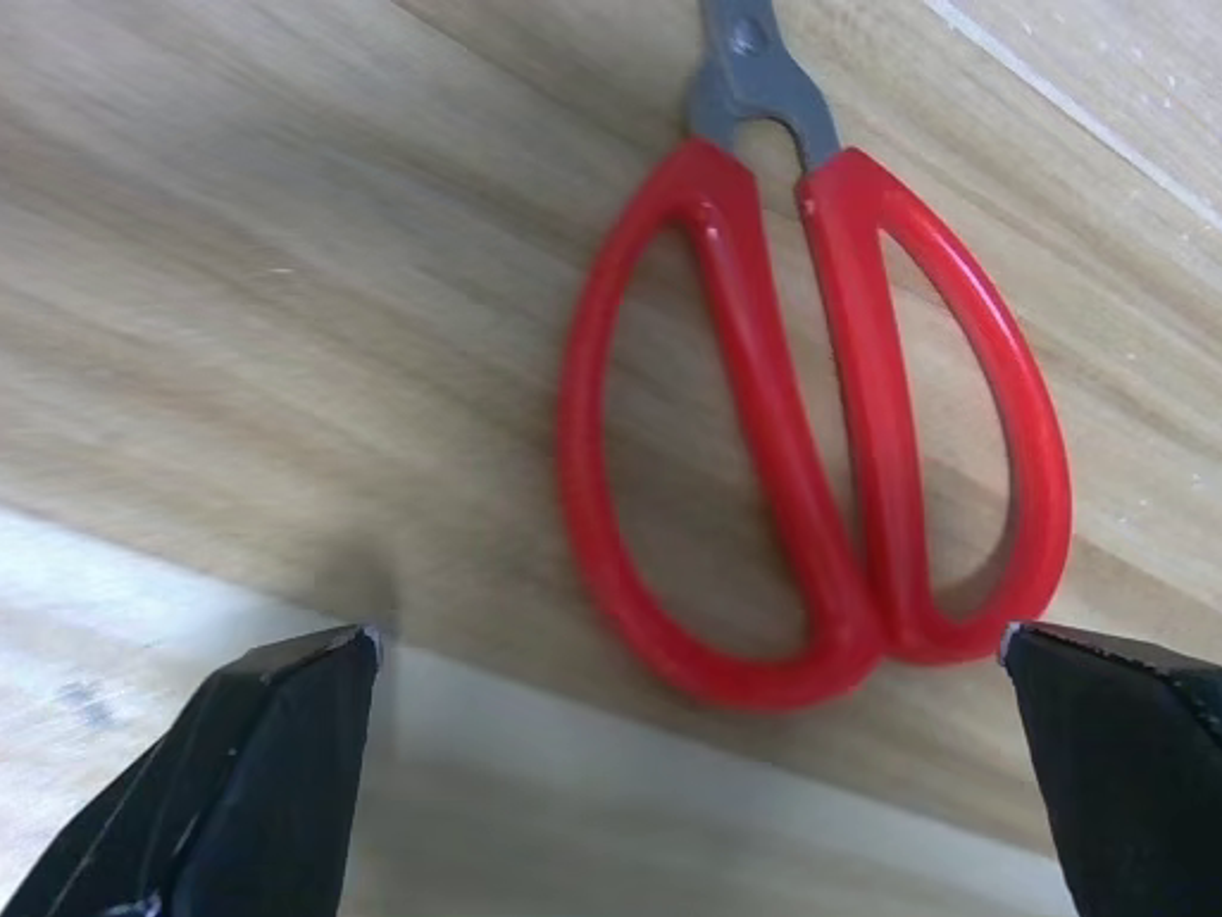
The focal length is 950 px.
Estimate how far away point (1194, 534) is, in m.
0.18
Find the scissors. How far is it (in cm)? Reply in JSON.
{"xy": [870, 606], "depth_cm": 14.5}
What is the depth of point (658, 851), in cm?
13.4
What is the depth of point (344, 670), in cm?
9.5
